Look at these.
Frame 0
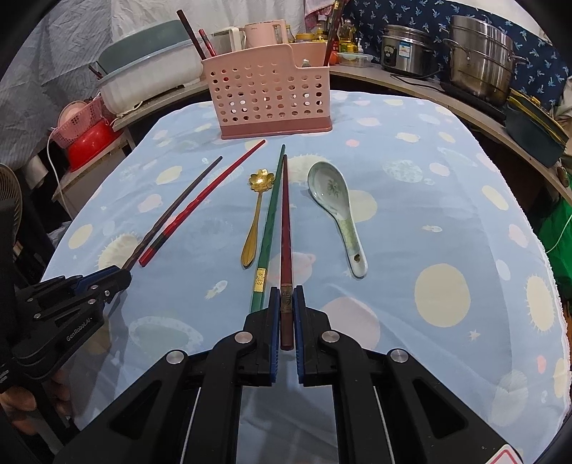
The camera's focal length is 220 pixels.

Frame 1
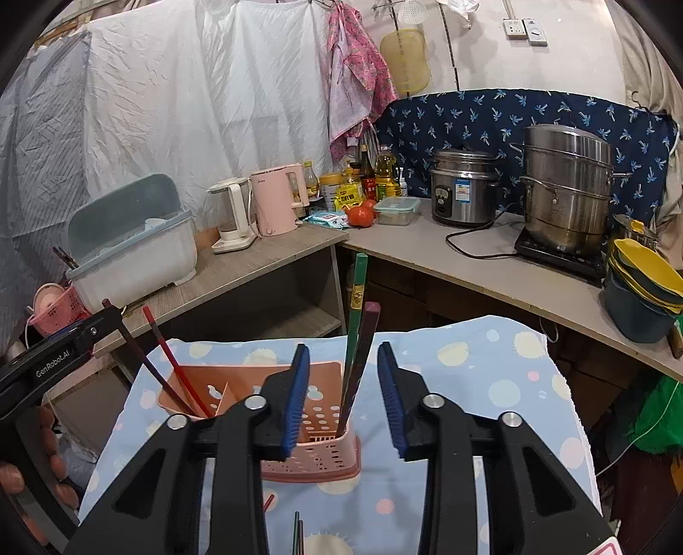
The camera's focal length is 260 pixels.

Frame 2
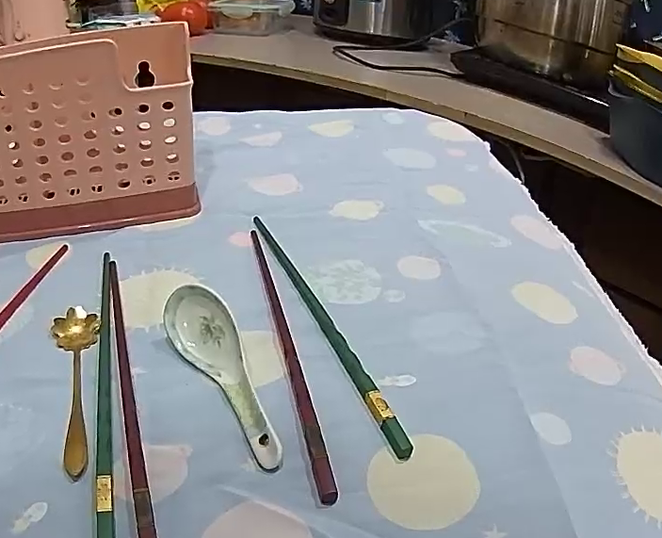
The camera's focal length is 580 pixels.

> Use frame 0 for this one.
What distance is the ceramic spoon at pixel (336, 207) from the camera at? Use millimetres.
205 mm
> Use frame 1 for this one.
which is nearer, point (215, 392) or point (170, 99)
Point (215, 392)
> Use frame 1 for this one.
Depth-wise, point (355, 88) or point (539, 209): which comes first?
Point (539, 209)
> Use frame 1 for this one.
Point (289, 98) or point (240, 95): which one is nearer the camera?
Point (240, 95)
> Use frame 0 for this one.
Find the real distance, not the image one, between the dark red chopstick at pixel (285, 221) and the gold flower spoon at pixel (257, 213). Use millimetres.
37 mm
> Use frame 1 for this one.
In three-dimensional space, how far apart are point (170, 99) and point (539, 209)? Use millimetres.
1179 mm
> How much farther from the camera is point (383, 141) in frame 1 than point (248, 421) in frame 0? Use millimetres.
1151 mm
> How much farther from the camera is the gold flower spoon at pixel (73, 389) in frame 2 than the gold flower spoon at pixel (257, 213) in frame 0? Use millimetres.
65 mm
